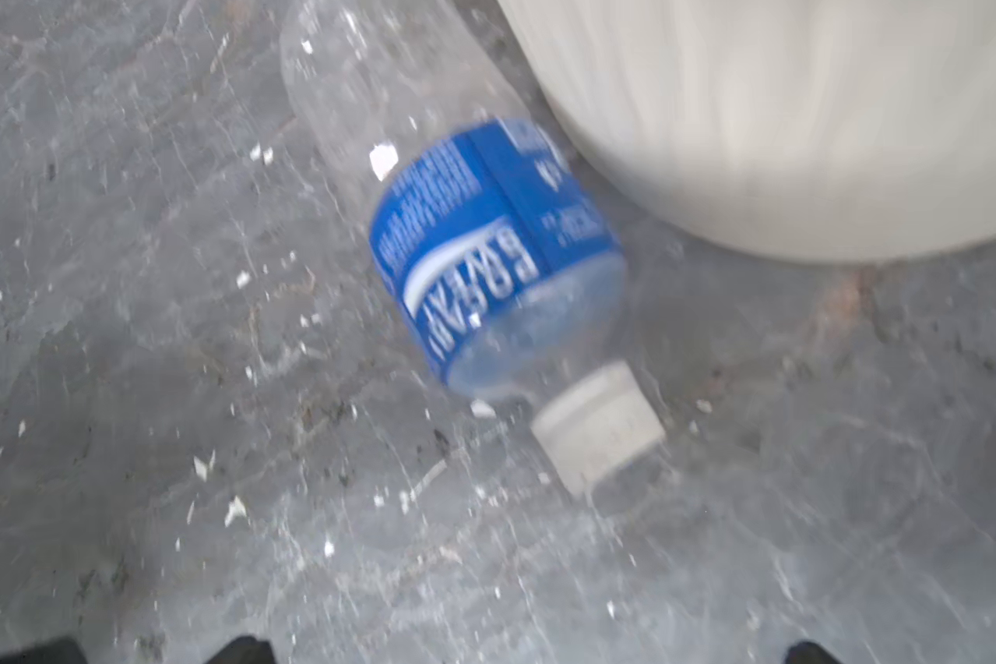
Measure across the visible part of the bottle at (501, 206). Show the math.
Actual span ~ 5.6 cm
Opposite edges: (381, 274), (569, 169)
Apparent span = sqrt((569 - 381)**2 + (274 - 169)**2) = 215 px
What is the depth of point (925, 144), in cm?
9.0
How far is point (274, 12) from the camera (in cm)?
23.9
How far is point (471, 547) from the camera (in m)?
0.182
